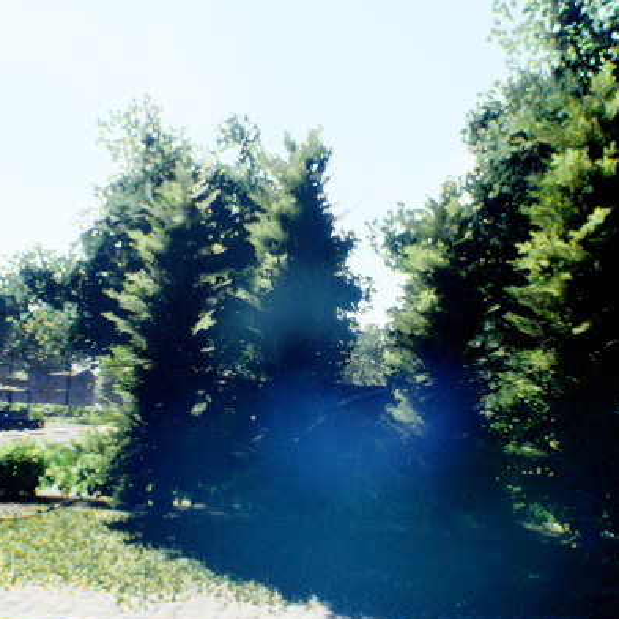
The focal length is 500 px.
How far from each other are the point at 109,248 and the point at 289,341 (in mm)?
17636

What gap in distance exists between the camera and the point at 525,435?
56.1 ft

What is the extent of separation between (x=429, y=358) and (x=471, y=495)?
479cm

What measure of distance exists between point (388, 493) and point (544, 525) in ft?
22.8

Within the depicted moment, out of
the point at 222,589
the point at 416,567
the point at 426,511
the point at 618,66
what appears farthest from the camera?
the point at 618,66

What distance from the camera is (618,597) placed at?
1121 centimetres

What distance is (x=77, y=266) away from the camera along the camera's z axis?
34.0 meters

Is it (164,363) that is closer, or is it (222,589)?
(222,589)

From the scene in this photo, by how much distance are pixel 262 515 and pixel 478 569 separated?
27.4 ft

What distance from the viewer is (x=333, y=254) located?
712 inches

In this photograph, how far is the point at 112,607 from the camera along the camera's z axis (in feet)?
30.4

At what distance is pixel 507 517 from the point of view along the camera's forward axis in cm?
1807

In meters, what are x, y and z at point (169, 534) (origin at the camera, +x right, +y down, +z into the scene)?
(-4.21, 6.83, 14.67)

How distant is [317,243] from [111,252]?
18.8m

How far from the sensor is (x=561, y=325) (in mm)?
16844

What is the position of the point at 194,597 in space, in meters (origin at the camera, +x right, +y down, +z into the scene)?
(-2.38, 6.00, 9.93)

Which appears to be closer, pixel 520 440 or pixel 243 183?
pixel 520 440

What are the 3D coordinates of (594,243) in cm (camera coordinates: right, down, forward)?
(1008, -225, 1783)

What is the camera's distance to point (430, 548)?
566 inches

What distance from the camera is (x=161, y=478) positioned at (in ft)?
54.8

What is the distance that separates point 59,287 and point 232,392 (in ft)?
71.6

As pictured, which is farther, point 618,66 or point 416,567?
point 618,66

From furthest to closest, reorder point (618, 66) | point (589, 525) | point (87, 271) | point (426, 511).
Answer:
point (87, 271)
point (618, 66)
point (589, 525)
point (426, 511)
